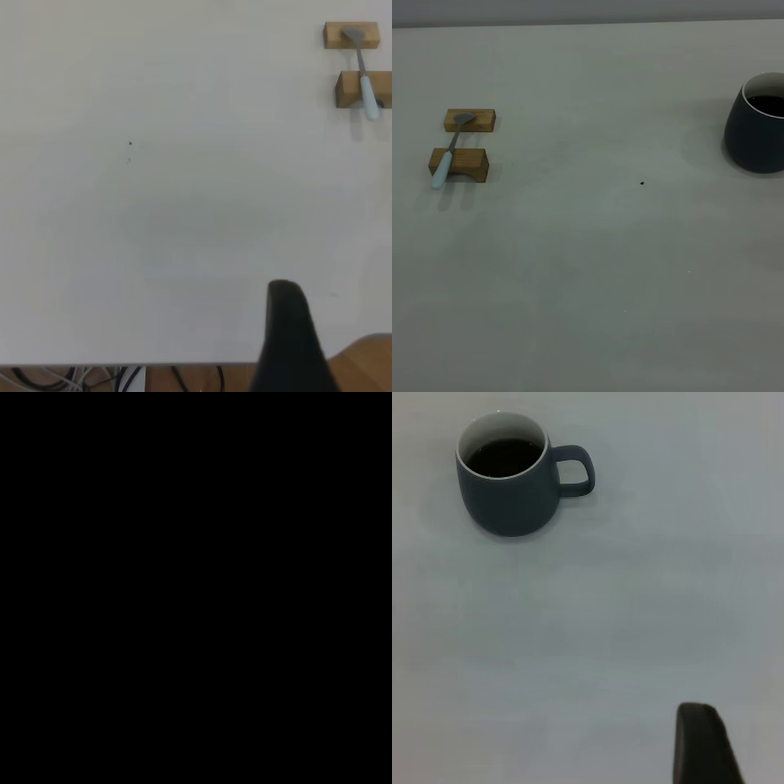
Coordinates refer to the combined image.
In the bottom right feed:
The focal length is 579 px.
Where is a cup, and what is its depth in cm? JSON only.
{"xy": [506, 480], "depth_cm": 48.1}
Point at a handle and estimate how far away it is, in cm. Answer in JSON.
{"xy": [577, 472], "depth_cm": 59.2}
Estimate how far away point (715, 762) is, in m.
0.100
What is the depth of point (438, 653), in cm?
49.8
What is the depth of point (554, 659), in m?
0.495
